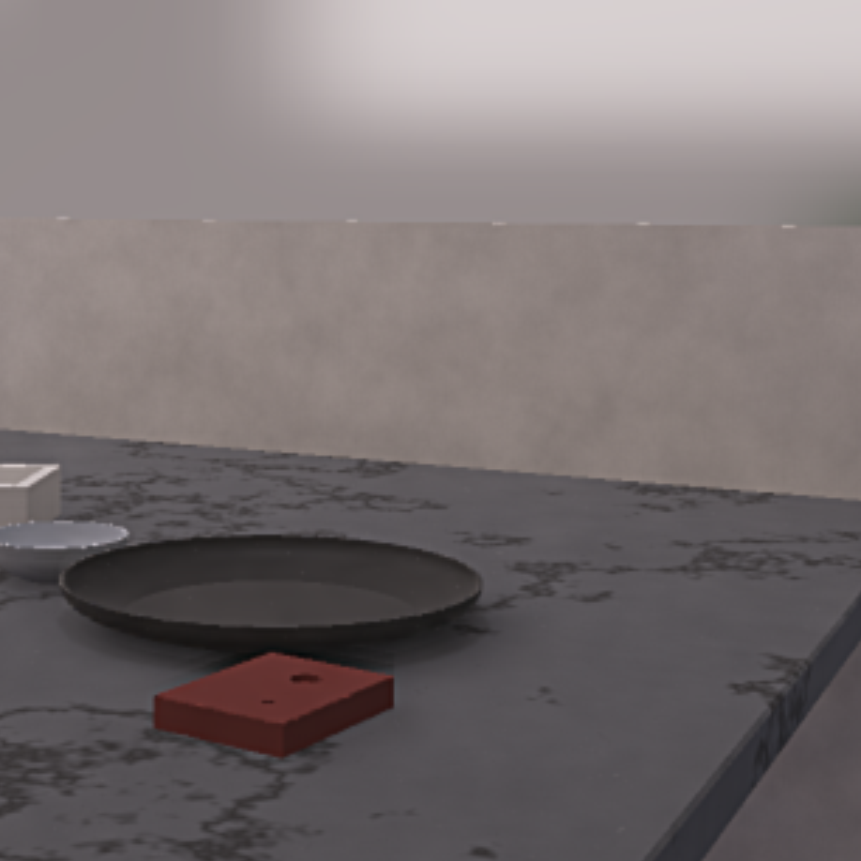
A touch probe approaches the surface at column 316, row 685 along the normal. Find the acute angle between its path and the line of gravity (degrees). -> about 3°
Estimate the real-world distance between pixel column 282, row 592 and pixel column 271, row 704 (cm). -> about 25.6 centimeters
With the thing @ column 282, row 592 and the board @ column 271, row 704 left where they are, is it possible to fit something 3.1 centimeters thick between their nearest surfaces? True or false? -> false
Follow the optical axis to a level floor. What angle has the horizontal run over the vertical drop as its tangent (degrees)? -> about 83°
